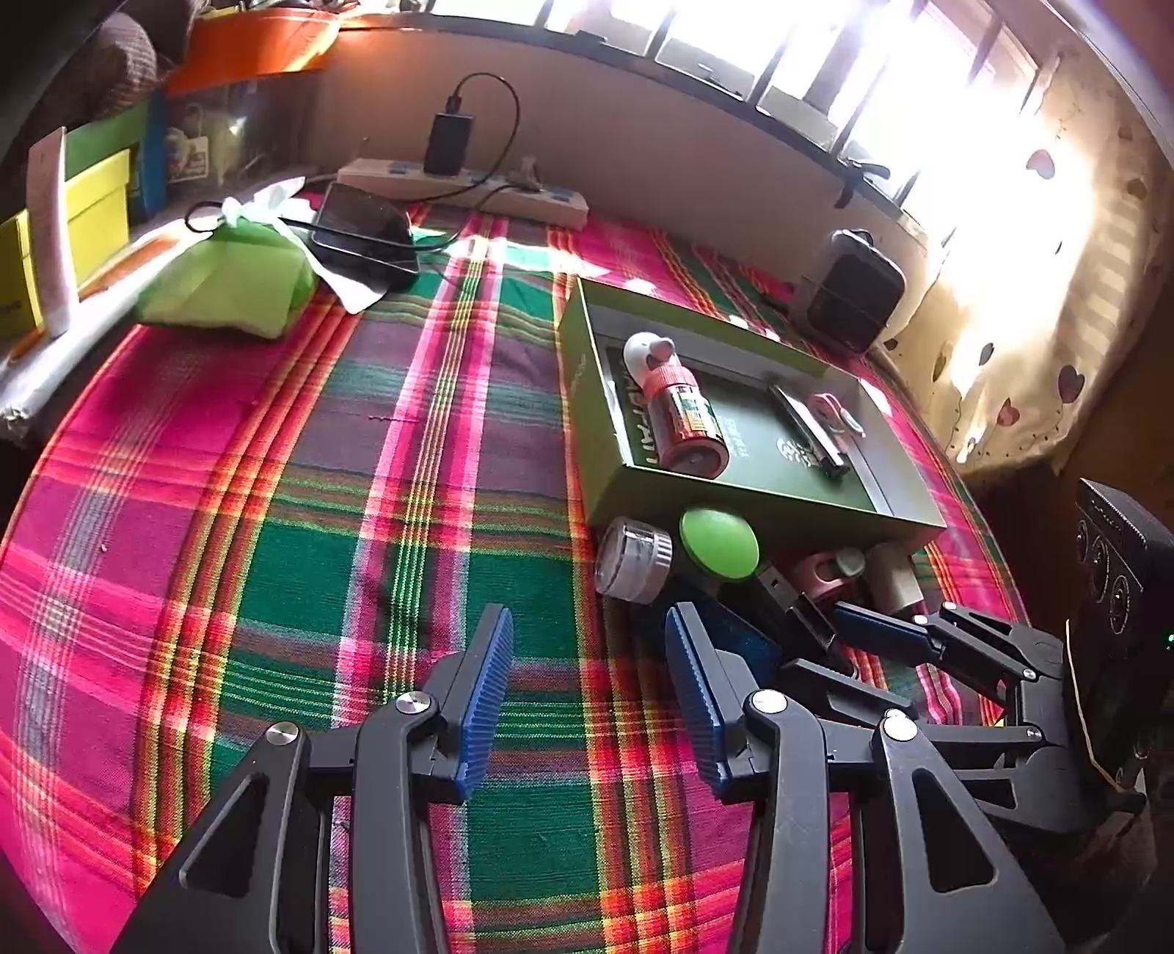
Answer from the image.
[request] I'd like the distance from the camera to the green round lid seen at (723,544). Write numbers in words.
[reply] Six inches
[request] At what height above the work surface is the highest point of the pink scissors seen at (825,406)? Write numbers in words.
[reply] One inch
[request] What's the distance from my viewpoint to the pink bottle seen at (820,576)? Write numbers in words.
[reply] Seven inches
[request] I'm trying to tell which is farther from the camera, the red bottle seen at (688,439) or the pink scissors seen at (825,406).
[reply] The pink scissors
